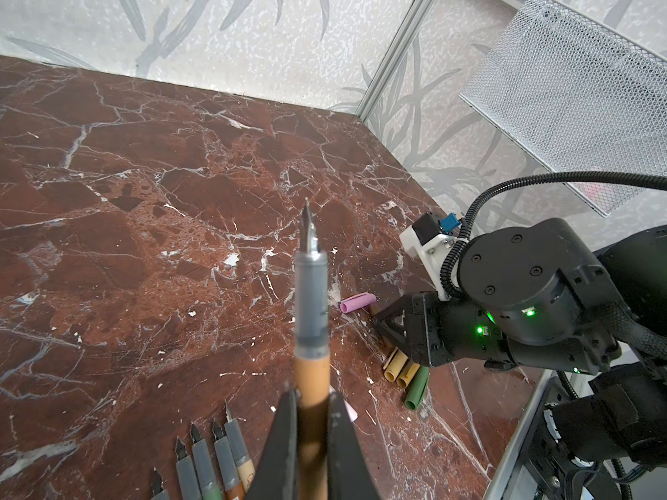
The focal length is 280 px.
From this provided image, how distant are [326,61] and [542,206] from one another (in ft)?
1.94

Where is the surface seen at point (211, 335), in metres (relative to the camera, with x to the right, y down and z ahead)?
(-0.118, 0.078, 0.265)

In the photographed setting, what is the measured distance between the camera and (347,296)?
1.262 ft

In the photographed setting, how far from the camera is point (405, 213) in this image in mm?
609

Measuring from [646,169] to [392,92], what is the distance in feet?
1.85

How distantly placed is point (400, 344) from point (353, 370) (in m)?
0.06

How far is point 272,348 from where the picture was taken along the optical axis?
28.8cm

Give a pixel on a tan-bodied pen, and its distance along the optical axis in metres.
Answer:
(311, 303), 0.087 metres

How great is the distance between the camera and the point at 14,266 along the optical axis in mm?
217

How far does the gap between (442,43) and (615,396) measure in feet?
2.43

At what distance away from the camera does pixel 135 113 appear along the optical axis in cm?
39.3

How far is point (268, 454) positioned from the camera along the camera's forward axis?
0.07 metres

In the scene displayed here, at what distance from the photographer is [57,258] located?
0.24 meters

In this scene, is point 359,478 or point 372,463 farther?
point 372,463

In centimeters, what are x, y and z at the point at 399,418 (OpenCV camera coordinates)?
(7.1, 17.1, 31.2)

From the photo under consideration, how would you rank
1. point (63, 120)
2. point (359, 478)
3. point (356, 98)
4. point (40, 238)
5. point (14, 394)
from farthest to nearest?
point (356, 98) > point (63, 120) > point (40, 238) > point (14, 394) > point (359, 478)

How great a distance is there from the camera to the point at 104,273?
248 millimetres
